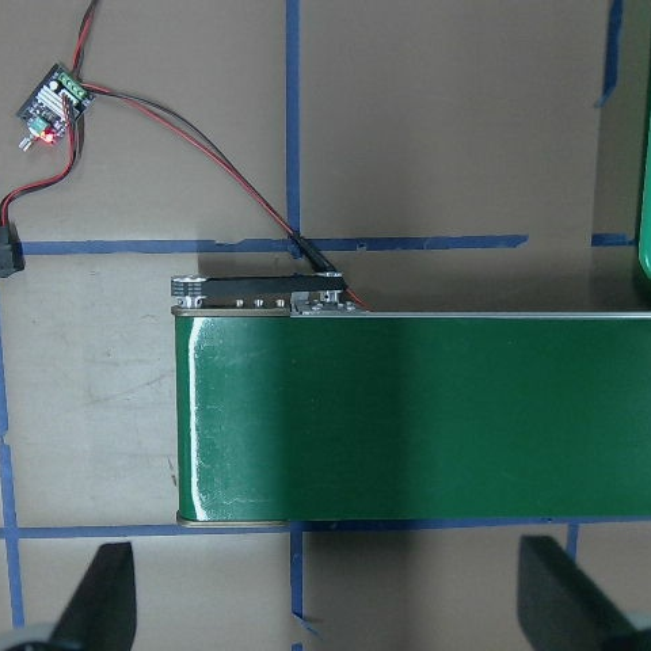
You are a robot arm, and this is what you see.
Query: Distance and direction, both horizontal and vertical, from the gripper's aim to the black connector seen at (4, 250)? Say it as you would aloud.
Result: Left twenty-two centimetres and up eight centimetres
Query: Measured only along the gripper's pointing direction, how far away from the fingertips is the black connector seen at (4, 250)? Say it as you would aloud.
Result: Thirty-two centimetres
